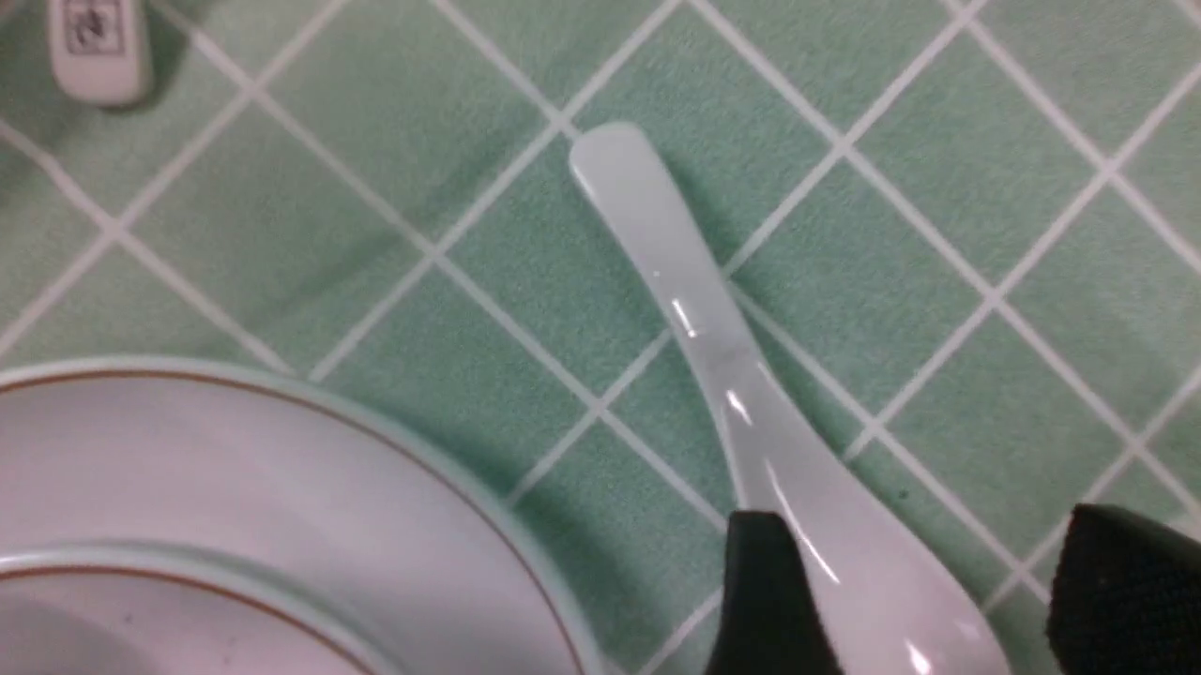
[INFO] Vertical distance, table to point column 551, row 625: 16 mm
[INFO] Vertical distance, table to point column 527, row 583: 17 mm
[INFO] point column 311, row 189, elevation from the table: 0 mm
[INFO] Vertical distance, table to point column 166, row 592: 15 mm
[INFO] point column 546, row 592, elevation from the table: 18 mm
